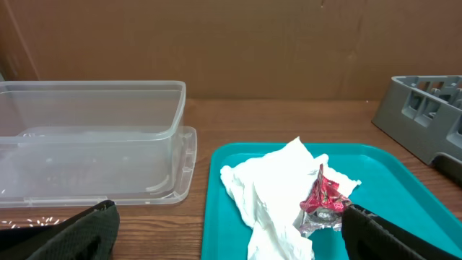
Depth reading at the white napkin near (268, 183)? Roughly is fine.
313 millimeters
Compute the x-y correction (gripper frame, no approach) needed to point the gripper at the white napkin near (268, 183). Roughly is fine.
Right 49 millimeters, then down 128 millimeters
